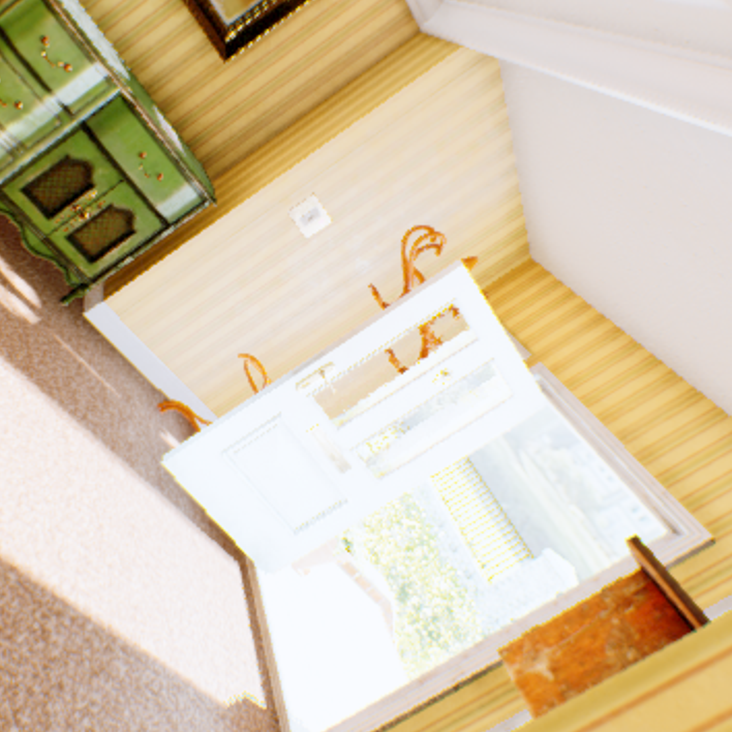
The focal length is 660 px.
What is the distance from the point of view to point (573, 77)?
3.12 metres

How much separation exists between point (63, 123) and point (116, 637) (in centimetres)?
259

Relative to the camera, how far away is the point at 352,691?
4924mm

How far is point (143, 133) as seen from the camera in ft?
11.6

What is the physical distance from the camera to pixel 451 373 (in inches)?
161

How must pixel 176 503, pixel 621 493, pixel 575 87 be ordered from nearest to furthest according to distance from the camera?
pixel 575 87
pixel 176 503
pixel 621 493

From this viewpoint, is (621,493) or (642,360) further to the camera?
(621,493)

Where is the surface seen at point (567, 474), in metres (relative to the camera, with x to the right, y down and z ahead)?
(20.17, 10.72, 74.42)

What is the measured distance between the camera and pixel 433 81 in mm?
4108

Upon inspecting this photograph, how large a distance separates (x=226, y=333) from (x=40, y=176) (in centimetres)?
168

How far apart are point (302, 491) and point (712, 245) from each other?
8.40ft

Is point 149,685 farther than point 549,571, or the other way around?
point 549,571

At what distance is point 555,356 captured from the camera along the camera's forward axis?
14.6ft

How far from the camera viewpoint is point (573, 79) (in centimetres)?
313

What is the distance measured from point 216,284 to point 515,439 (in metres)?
74.8

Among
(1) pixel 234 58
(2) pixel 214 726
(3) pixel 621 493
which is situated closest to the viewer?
(2) pixel 214 726

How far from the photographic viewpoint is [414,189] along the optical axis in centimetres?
450

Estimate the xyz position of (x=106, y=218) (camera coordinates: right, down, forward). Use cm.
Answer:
(-160, -91, 379)

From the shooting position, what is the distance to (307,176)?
4.19 metres

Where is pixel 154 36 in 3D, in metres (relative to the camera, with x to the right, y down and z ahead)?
(-1.38, -2.16, 3.97)

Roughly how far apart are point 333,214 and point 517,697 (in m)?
2.88

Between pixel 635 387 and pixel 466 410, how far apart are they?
97cm

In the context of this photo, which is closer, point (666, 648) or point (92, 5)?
point (666, 648)
